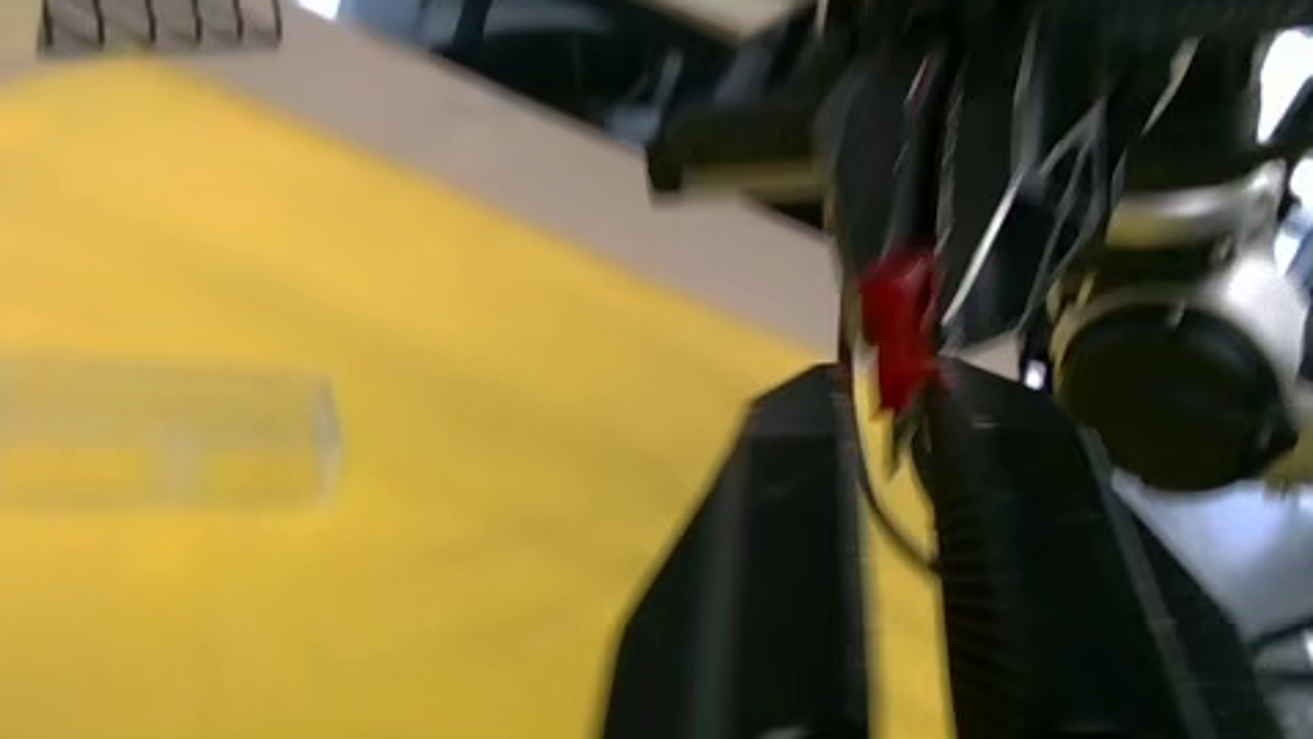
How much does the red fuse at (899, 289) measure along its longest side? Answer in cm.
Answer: 1.4 cm
